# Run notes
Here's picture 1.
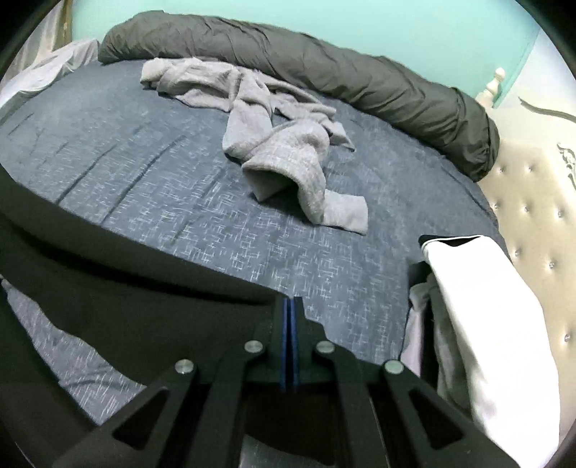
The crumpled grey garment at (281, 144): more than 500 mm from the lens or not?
no
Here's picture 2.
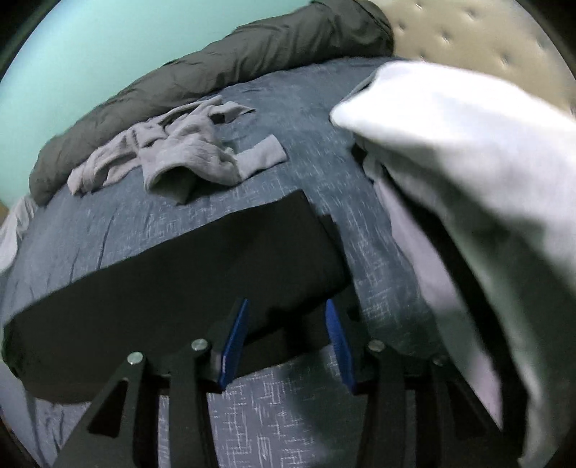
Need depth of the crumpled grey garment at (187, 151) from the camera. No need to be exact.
226 mm
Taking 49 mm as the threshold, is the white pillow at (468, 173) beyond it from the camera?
yes
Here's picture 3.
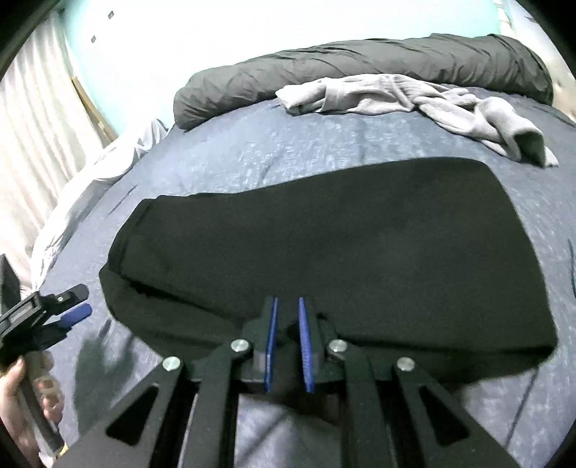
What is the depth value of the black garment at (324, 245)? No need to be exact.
167 mm
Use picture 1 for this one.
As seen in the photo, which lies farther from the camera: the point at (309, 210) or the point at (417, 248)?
the point at (417, 248)
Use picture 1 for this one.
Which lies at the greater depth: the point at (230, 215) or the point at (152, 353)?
the point at (230, 215)
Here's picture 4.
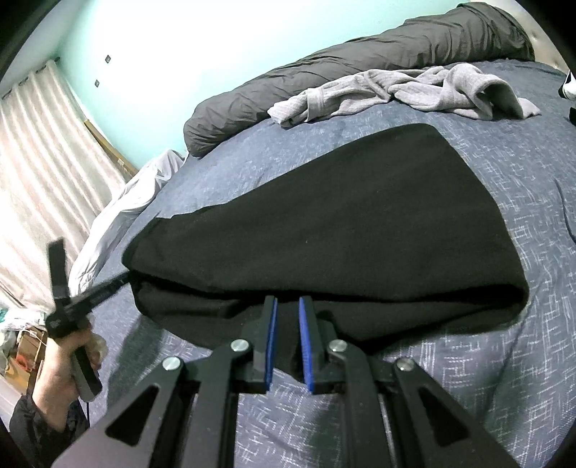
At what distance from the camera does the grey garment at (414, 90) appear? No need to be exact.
313 mm
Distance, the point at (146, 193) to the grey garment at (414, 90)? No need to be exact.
1246 mm
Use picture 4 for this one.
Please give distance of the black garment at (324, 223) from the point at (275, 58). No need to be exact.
1134 mm
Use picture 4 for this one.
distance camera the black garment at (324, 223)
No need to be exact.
172 mm
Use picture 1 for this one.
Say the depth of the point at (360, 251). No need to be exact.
291 mm
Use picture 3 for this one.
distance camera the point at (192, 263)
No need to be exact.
193 mm
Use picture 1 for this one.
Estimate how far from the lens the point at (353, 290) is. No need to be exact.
255 mm
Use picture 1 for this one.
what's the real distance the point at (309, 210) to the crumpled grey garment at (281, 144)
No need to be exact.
88 mm
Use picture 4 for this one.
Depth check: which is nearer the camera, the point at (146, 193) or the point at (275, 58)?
the point at (275, 58)
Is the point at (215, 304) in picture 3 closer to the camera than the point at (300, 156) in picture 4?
yes
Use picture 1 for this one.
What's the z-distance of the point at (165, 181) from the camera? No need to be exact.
264 mm
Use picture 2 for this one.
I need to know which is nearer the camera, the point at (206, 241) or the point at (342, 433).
the point at (342, 433)
